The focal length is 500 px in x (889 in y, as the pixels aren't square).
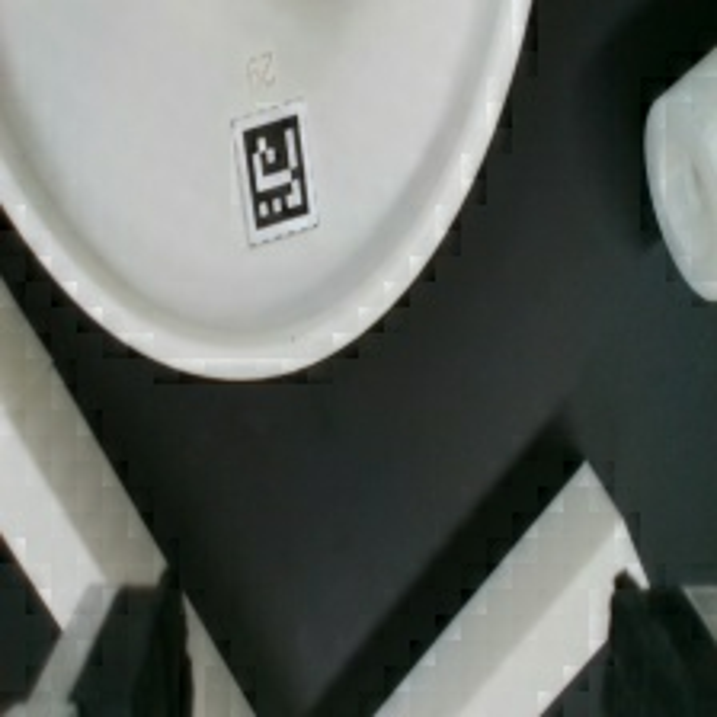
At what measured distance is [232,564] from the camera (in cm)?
20.9

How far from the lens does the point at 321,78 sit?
17.6 centimetres

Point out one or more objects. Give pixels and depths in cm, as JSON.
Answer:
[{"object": "rail", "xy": [481, 593], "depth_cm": 20.2}]

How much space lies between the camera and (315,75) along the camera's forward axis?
0.176 m

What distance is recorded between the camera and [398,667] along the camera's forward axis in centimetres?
21.9

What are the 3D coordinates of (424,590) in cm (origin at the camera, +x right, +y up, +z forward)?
(2.6, -5.7, 21.4)

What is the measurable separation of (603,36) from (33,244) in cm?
20.0

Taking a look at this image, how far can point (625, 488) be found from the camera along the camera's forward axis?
211mm

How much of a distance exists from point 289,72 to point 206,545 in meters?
0.111

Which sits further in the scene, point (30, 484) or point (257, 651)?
point (257, 651)

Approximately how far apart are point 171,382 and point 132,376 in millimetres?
14

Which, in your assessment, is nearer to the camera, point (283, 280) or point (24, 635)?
point (283, 280)

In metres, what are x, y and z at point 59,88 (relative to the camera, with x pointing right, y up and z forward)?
(-0.103, 0.050, 0.171)

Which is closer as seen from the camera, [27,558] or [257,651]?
[27,558]

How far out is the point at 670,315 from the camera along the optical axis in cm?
19.9

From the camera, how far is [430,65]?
6.95 inches

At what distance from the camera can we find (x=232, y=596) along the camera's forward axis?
0.211 metres

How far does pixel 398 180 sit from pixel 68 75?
114mm
